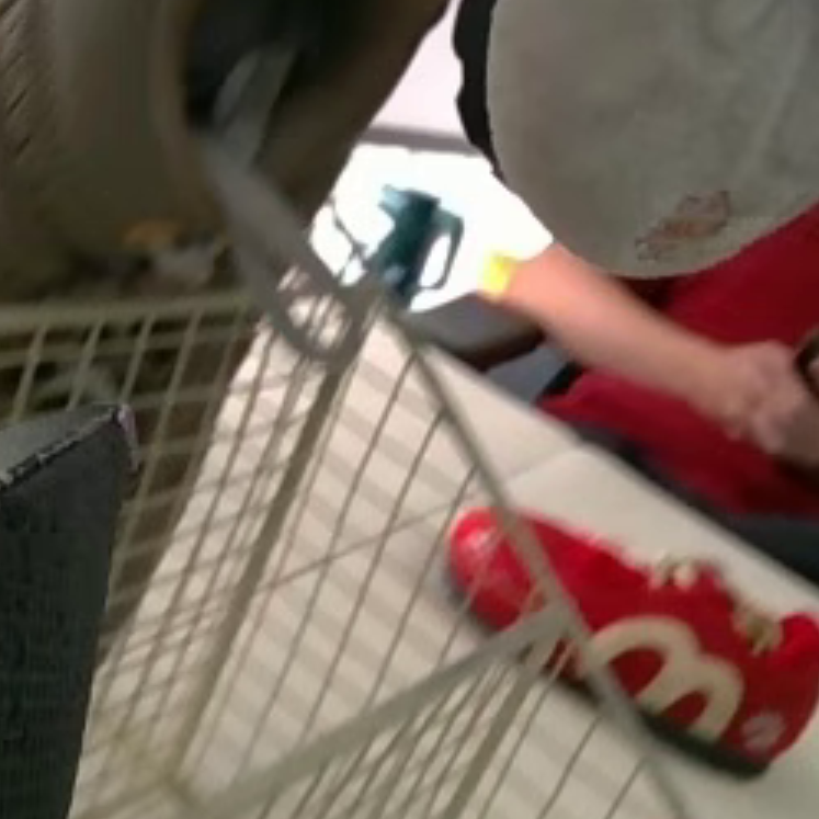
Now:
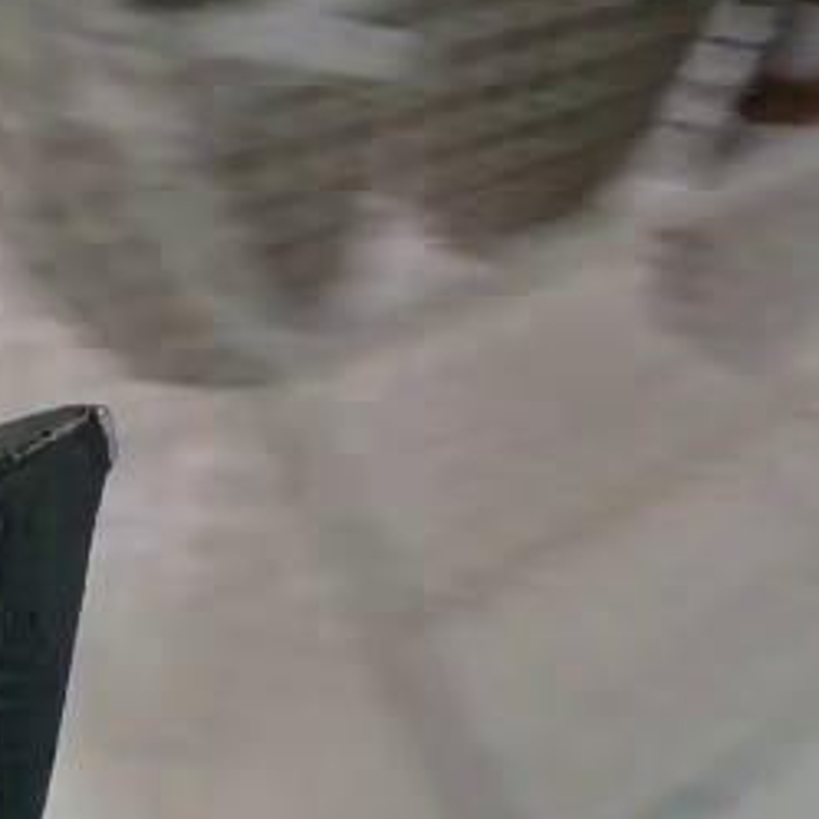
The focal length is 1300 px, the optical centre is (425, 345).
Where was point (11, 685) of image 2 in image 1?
on the gripper
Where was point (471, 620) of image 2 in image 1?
out of view
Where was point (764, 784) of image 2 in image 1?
out of view
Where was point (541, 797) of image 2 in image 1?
out of view
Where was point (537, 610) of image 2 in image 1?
out of view
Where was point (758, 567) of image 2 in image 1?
out of view
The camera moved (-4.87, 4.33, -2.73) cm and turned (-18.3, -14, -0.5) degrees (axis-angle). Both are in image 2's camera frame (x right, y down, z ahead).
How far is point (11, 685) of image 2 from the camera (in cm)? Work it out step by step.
Match in image 1: it moves with the camera, so can't triangulate
Depth by eye ≈ 8.0 cm
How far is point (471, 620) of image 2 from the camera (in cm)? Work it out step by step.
Match in image 1: out of view, so can't triangulate
Depth by eye ≈ 30.1 cm
